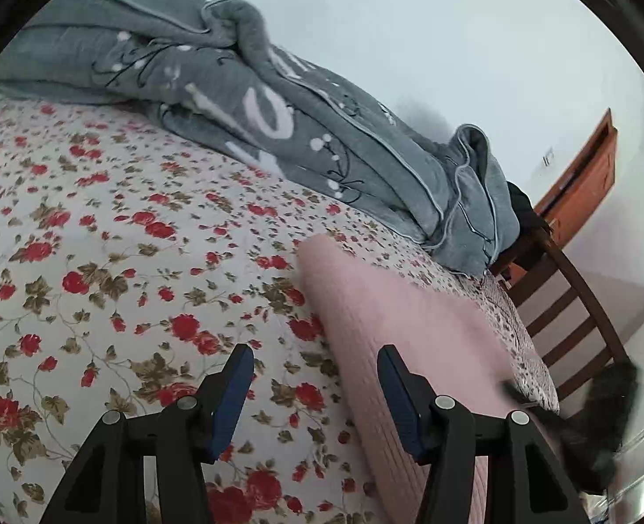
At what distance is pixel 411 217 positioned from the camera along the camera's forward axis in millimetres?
569

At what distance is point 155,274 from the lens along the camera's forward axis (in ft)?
0.518

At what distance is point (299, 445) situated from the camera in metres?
0.127

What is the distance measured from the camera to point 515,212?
27.23 inches

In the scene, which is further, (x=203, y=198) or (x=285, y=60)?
(x=285, y=60)

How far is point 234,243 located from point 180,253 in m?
0.058

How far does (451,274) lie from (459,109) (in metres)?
0.598

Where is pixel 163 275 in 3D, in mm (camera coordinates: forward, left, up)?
(162, 107, -8)

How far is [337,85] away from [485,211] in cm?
47.1

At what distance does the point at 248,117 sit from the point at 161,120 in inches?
5.16

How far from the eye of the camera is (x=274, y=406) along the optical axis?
14.0cm

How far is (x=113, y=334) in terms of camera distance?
10.9cm

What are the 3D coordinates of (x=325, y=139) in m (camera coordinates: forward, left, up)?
(0.404, -0.006, 0.196)

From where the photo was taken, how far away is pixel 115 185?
0.190 meters

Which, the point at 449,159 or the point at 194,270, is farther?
the point at 449,159

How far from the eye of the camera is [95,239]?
14.1 centimetres

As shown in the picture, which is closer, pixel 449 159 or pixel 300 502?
pixel 300 502

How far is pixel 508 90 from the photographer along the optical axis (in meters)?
0.702

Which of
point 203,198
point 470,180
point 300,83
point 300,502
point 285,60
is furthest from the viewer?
point 470,180

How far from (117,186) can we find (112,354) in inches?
6.71

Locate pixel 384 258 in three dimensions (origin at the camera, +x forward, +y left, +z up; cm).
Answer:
(41.5, -9.7, 0.6)

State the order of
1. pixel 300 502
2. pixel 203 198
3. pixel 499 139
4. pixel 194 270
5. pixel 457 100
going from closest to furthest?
1. pixel 300 502
2. pixel 194 270
3. pixel 203 198
4. pixel 457 100
5. pixel 499 139

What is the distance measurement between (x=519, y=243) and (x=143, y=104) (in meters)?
1.052
